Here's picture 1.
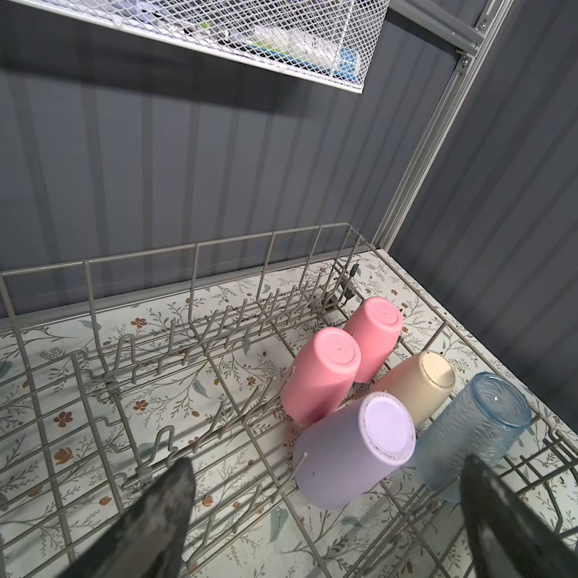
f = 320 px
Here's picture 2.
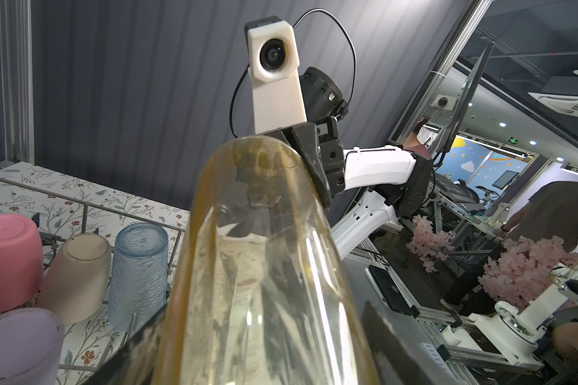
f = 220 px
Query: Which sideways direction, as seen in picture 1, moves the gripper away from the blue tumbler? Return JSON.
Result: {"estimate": "left"}
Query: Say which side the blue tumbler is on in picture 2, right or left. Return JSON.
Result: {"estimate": "left"}
